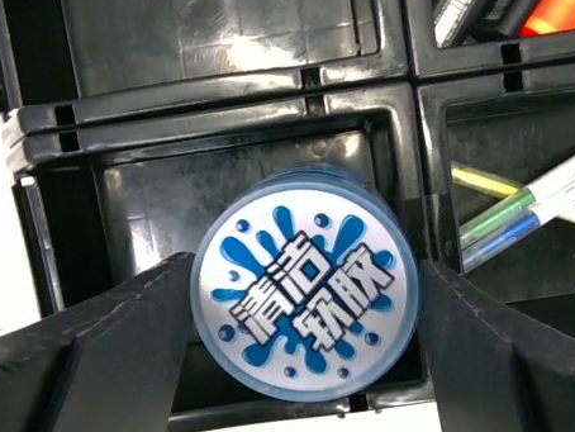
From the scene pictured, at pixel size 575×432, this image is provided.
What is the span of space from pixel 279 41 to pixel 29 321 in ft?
0.65

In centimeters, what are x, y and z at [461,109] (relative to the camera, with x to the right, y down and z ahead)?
(6.5, -4.0, 18.2)

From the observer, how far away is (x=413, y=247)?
177 mm

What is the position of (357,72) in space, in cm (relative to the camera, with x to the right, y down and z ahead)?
(2.5, -5.0, 17.2)

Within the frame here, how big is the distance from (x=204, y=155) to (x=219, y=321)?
131mm

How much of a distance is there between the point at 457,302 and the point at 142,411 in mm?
78

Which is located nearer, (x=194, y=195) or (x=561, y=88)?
(x=561, y=88)

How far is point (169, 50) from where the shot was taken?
253 mm

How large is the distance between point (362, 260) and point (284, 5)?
0.537 feet

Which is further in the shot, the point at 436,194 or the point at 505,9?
the point at 505,9

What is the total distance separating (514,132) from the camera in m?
0.24

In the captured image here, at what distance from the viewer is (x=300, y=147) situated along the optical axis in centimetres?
25.1

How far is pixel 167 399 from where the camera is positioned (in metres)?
0.14

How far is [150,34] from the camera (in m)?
0.25

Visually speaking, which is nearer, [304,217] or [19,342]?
[19,342]

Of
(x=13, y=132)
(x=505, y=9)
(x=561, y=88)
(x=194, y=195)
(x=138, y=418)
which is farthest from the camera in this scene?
(x=194, y=195)

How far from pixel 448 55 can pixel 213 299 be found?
11.4 cm

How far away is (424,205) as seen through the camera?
174mm

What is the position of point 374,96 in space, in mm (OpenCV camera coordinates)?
(30, -42, 172)

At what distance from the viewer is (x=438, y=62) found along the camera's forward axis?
6.65 inches

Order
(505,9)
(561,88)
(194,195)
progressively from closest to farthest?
(561,88), (505,9), (194,195)

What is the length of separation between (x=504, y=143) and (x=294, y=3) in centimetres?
12.6

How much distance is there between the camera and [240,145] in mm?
251
